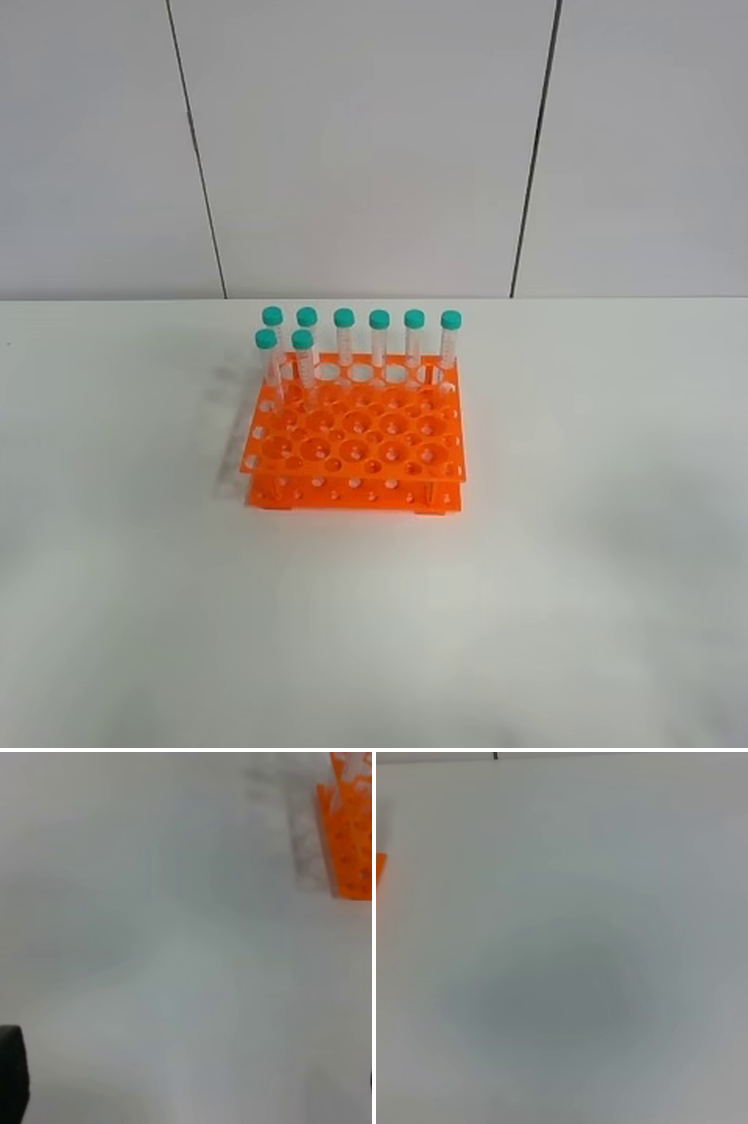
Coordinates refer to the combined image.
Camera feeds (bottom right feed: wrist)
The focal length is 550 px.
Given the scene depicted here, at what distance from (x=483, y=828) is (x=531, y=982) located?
0.216m

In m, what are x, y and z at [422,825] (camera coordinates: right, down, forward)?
(-0.152, -0.122, 0.593)

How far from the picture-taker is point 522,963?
0.464 meters

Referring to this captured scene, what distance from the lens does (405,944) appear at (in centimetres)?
47.9

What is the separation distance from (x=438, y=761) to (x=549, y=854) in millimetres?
228

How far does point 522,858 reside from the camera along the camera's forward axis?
555 millimetres

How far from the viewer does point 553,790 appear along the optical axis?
0.633 meters

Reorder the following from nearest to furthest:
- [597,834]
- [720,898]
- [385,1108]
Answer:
[385,1108] → [720,898] → [597,834]

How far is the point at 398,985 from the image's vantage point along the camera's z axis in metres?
0.449

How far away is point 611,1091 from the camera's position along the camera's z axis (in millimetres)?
385

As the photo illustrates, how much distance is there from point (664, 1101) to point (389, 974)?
0.243 metres

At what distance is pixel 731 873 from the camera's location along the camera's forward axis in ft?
1.751

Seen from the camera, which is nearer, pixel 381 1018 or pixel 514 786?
pixel 381 1018

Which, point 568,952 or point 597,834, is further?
point 597,834

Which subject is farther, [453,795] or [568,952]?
[453,795]

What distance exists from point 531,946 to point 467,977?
2.48 inches

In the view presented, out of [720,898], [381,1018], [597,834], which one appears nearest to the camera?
[381,1018]

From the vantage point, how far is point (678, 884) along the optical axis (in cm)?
52.5

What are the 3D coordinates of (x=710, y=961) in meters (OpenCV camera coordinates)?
(0.123, 0.020, 0.463)

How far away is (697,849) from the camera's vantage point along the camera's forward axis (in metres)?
0.559

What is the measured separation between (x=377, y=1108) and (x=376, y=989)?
0.350 feet

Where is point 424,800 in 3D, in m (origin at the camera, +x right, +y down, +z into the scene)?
(-0.157, -0.158, 0.625)

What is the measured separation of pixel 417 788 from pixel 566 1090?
0.417 metres
